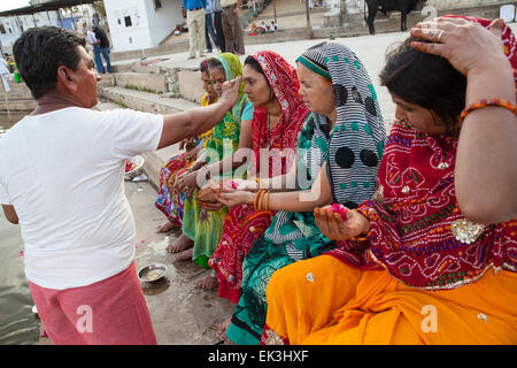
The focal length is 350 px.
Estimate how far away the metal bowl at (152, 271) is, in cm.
287.9
